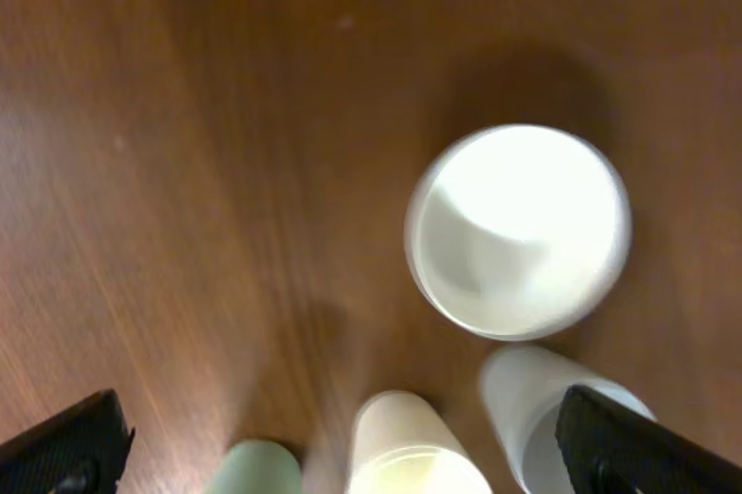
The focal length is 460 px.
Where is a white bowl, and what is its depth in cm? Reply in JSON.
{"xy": [519, 222], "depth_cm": 30.1}
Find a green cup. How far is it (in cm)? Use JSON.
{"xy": [257, 476], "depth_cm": 27.2}
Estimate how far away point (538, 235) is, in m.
0.300
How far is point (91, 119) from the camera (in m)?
0.280
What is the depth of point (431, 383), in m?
0.319
